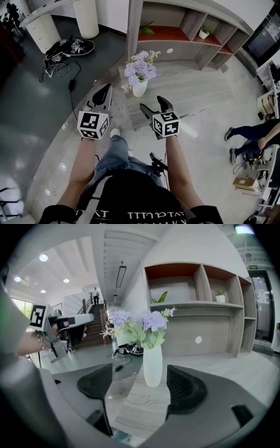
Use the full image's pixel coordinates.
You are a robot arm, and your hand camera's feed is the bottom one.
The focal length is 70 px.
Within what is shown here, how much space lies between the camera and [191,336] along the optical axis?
14.74 inches

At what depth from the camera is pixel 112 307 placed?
4.964 metres

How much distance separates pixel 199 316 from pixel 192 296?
0.137 m

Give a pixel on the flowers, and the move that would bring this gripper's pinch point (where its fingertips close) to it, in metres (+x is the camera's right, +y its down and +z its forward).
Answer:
(146, 325), offset (0.022, -0.075, 0.061)

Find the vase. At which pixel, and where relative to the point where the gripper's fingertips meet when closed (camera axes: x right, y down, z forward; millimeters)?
(153, 366), offset (52, 57, 101)

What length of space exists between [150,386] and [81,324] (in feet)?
1.075

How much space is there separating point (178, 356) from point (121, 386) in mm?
855

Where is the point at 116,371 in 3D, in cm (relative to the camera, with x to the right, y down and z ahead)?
(-37.2, 57.6, 90.6)

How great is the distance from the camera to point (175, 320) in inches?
15.04

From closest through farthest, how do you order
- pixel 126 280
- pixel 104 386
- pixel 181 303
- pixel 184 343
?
1. pixel 104 386
2. pixel 181 303
3. pixel 184 343
4. pixel 126 280

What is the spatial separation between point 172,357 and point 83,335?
0.508 m

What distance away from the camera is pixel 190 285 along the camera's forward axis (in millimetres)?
305

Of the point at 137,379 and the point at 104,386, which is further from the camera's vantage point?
the point at 137,379

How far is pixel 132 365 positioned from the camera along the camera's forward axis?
1032 mm

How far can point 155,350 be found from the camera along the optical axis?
7.86 inches

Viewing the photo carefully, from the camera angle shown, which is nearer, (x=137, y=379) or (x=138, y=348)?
(x=137, y=379)

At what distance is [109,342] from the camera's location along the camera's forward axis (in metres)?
2.392

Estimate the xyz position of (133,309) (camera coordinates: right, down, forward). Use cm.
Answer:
(-27.6, -104.7, 263.4)

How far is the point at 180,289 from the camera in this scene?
1.093 feet
